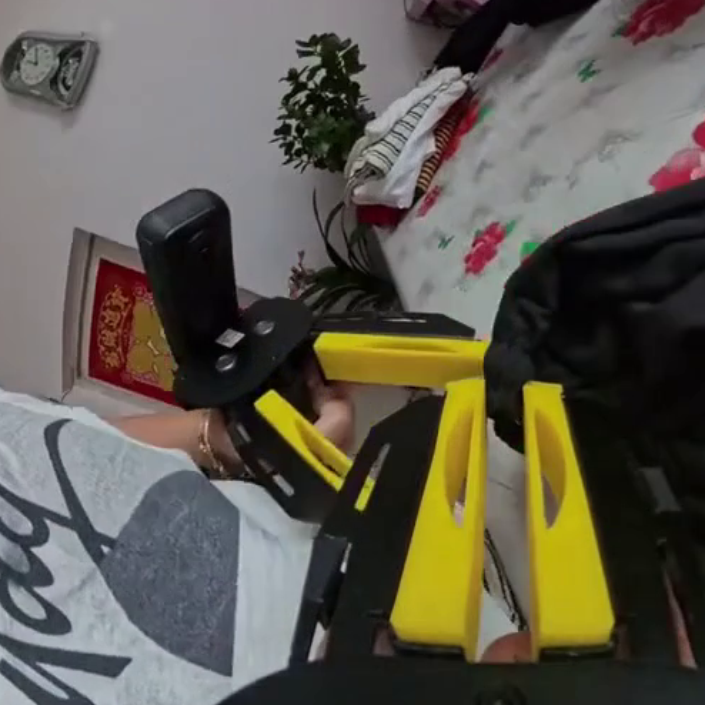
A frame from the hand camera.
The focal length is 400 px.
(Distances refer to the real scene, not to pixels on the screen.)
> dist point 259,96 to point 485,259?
139cm
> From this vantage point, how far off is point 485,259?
47cm
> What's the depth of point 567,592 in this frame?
5cm
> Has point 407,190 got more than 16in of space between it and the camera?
Yep
